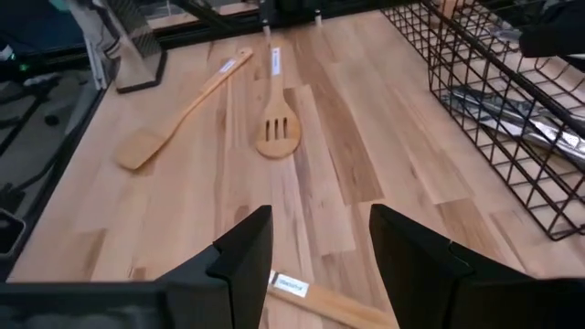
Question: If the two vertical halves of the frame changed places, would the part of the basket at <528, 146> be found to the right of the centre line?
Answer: no

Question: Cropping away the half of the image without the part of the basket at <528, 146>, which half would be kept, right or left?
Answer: right

